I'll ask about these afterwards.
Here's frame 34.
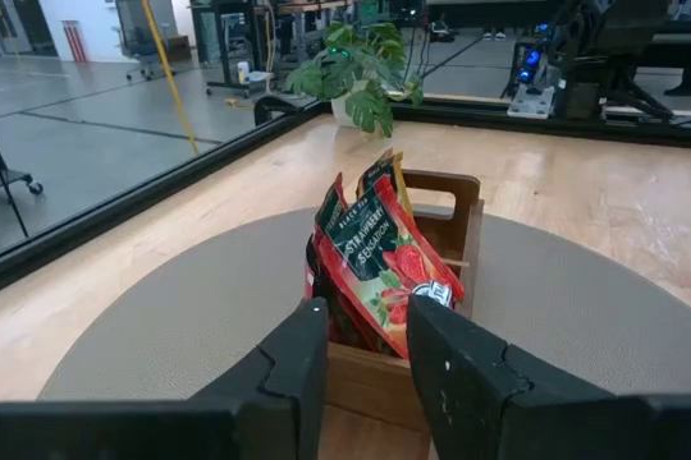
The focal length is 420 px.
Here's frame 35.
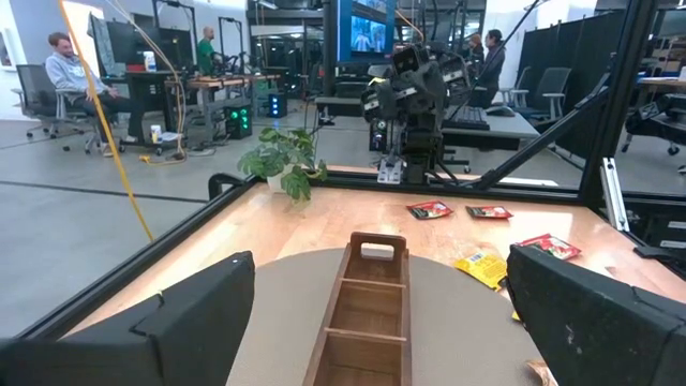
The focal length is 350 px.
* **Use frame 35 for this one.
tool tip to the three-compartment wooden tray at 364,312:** 11.3 in.
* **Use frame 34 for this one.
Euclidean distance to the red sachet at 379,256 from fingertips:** 2.7 in.
